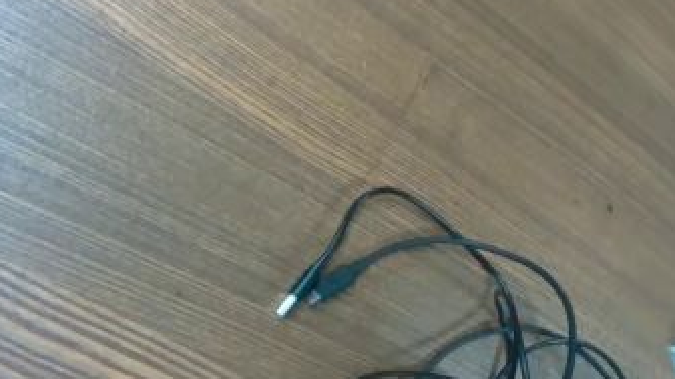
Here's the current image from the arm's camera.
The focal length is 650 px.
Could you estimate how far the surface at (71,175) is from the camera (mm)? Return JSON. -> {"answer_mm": 335}
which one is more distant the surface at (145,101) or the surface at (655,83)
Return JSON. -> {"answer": "surface at (655,83)"}
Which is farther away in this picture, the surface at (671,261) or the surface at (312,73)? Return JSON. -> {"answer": "surface at (671,261)"}
